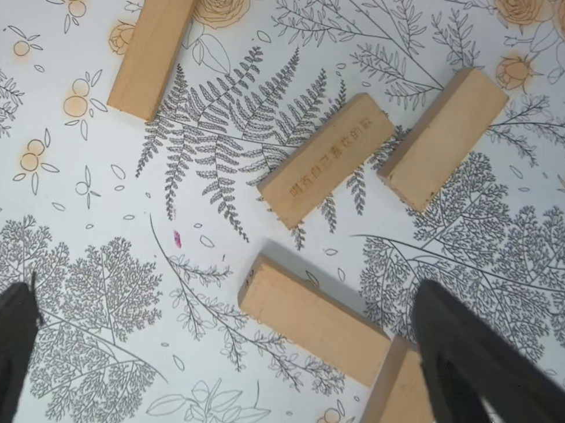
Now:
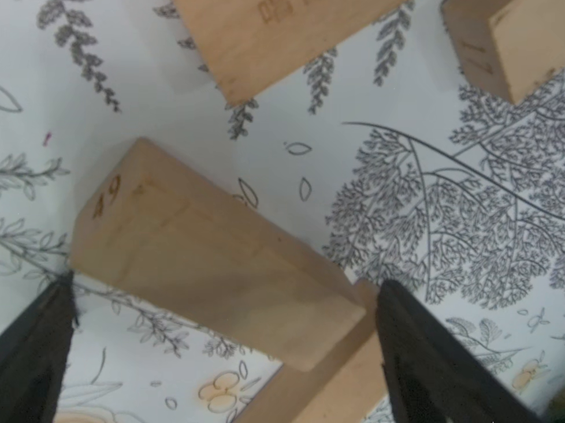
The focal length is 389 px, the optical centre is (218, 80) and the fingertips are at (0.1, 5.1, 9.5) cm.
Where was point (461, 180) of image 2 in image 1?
[434, 262]
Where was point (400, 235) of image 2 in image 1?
[410, 302]
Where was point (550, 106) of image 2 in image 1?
[470, 211]
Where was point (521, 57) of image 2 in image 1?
[411, 190]
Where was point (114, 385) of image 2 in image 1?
[266, 411]
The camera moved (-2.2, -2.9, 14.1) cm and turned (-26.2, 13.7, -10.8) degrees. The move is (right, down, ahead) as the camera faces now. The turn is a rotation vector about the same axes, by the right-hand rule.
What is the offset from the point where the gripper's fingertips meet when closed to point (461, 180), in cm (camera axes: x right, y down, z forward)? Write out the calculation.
Match in image 1: (434, 262)
Lens distortion: small
Without the rotation = (434, 262) rotated by (26.2, -13.7, 10.8) degrees = (294, 88)
Disparity in x = 294 - 461 = -167 px
Pixels from centre = 294 - 218 = 76 px
Depth = (focal length * move right - pixels from centre * move ahead) / disparity = (389 * (-2.2) - 76 * 14.1) / (-167) = (-855.8 - 1071.6) / (-167) = -1927.4 / (-167) = 11.5 cm
Right of the camera ≈ 7.1 cm
Down from the camera ≈ 2.8 cm
From the fingertips = (right, down, depth) - fingertips = (7.1, 2.8, 11.5) - (0.1, 5.1, 9.5) = (7.0, -2.3, 2.0) cm
Would closing now pinch that exact spot? no
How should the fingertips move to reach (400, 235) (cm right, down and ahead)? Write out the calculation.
Match in image 1: (410, 302)
Lens distortion: small
Without the rotation = (410, 302) rotated by (26.2, -13.7, 10.8) degrees = (266, 114)
Disparity in x = 266 - 400 = -134 px
Pixels from centre = 266 - 218 = 48 px
Depth = (focal length * move right - pixels from centre * move ahead) / disparity = (389 * (-2.2) - 48 * 14.1) / (-134) = (-855.8 - 676.8) / (-134) = -1532.6 / (-134) = 11.4 cm
Right of the camera ≈ 5.3 cm
Down from the camera ≈ 4.2 cm
From the fingertips = (right, down, depth) - fingertips = (5.3, 4.2, 11.4) - (0.1, 5.1, 9.5) = (5.2, -0.9, 1.9) cm
Would closing now pinch that exact spot? no
